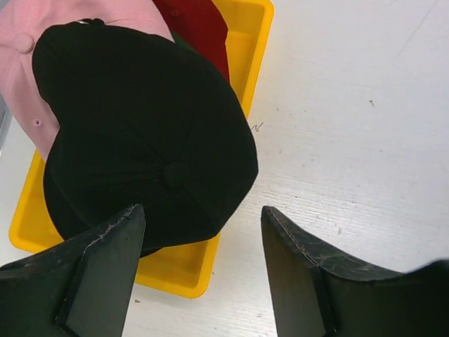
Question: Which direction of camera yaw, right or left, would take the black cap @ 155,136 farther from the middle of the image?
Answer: right

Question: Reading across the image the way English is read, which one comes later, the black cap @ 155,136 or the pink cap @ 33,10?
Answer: the black cap

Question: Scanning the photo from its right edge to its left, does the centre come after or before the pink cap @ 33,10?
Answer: before

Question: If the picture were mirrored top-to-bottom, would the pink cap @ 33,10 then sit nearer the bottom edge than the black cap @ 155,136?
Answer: yes

